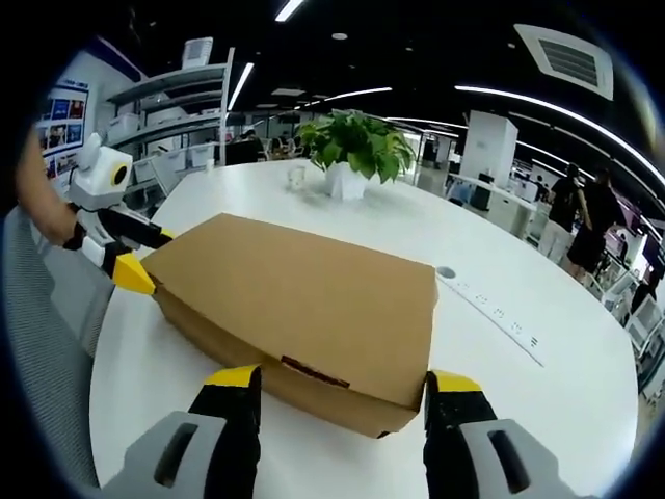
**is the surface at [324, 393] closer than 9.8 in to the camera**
yep

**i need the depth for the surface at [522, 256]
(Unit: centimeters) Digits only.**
52.4

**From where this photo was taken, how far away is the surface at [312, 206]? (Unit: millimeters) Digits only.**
613

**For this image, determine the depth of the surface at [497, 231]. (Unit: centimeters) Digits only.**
68.8

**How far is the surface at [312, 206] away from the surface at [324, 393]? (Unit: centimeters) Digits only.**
56.6

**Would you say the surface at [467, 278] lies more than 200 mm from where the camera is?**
yep

